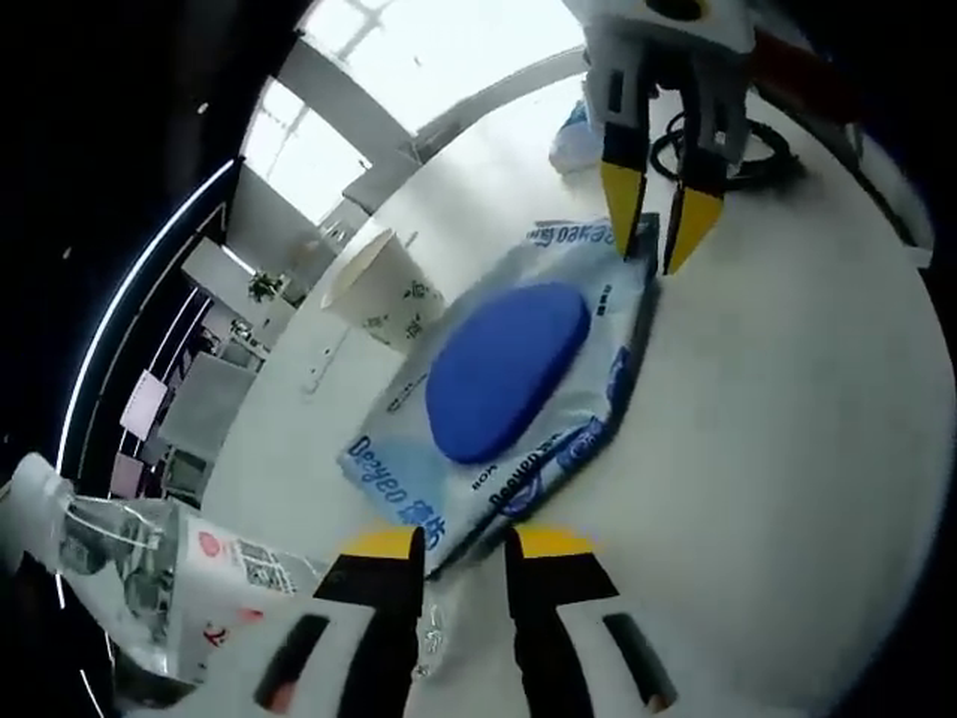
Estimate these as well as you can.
1. With axes x right, y up, z backward, give the vector in cm that goes from the camera to the paper cup.
(-5.7, 5.5, -18.4)
2. Provide the 3D position vector of the blue wipes pack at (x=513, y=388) in the camera's frame, axes x right, y up, z backward, in cm.
(1.9, -0.4, -14.8)
